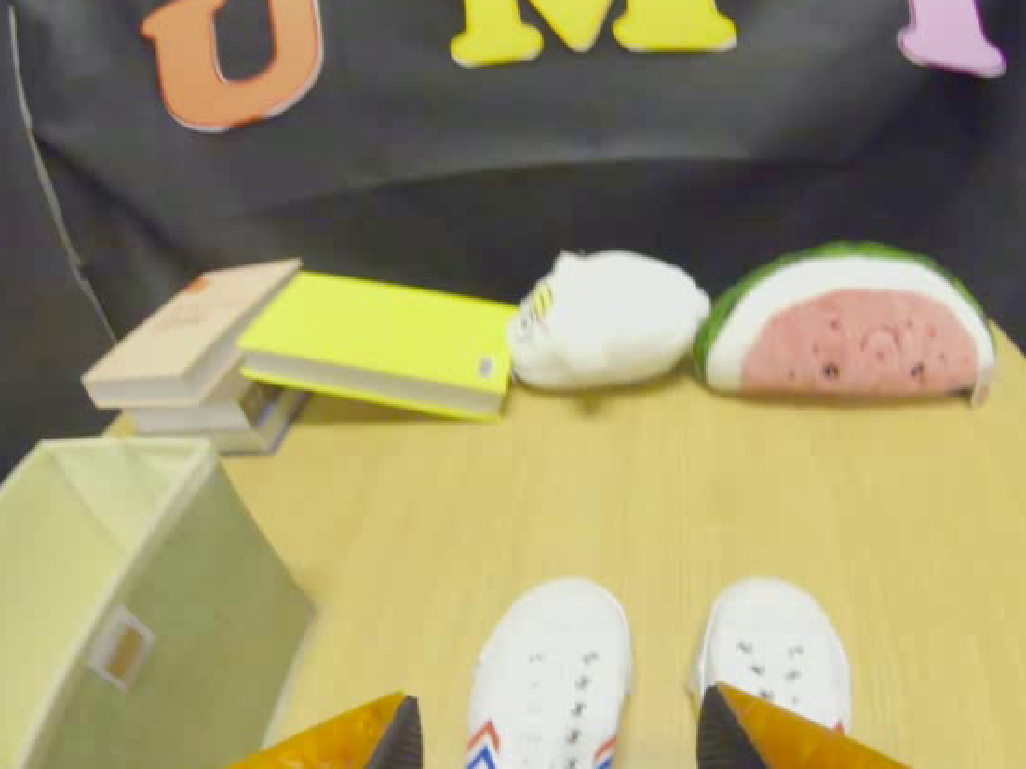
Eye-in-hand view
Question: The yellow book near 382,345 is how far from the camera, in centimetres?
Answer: 53.9cm

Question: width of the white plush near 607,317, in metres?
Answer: 0.191m

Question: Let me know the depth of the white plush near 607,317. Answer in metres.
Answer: 0.518m

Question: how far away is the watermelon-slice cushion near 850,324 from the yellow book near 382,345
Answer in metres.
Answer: 0.422m

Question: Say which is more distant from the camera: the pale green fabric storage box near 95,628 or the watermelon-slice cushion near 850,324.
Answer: the watermelon-slice cushion

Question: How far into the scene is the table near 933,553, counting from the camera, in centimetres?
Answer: 35.5cm

